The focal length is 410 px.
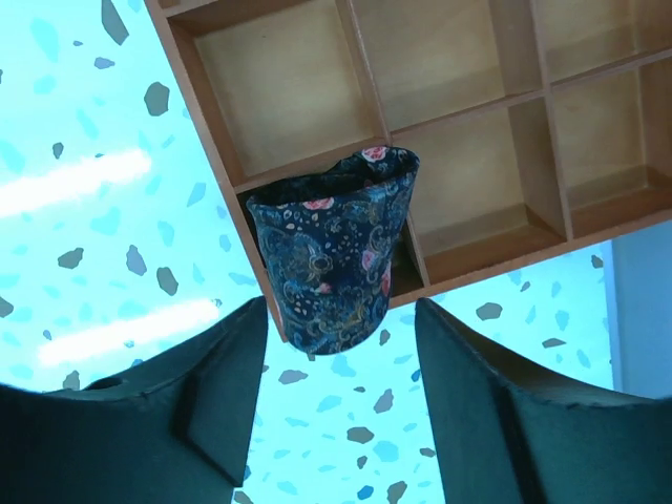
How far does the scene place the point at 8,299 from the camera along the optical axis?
0.266m

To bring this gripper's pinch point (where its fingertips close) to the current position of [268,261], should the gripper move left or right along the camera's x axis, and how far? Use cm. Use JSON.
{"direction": "left", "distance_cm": 3.4}

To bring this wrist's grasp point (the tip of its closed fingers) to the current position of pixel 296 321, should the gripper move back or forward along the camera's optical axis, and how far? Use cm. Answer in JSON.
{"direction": "forward", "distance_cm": 4.4}

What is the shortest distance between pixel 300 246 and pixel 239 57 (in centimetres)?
12.7

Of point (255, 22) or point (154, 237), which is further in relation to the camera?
point (154, 237)

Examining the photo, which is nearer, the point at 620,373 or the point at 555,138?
the point at 555,138

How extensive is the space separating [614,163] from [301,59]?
0.684 ft

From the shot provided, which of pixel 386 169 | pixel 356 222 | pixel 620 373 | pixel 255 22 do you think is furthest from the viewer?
pixel 620 373

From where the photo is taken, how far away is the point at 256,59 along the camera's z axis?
0.232 metres

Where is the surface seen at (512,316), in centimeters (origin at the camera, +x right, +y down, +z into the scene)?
(12.2, 4.2, 29.8)

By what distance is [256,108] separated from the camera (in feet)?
0.788

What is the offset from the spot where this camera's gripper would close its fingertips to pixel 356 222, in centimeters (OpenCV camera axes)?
(0.7, -3.3, 2.7)

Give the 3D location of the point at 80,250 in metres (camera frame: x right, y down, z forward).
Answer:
(-0.168, -0.005, 0.260)

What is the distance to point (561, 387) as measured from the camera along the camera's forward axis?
6.9 centimetres

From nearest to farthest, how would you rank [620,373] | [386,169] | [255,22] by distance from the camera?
[386,169], [255,22], [620,373]

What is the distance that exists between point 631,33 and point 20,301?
0.417m

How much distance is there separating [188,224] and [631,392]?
1.174 ft

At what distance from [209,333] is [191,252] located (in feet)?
0.570

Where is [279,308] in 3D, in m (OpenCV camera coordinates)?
(-0.031, 0.024, 0.200)

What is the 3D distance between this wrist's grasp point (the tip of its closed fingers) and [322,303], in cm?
3.9

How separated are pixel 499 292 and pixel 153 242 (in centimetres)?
23.5

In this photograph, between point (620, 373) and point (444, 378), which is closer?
point (444, 378)

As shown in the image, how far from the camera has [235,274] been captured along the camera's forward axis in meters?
0.273

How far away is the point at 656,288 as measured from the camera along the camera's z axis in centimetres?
28.9

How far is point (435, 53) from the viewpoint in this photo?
0.782 ft

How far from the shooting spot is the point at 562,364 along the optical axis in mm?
313

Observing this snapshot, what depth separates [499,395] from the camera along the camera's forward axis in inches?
2.64
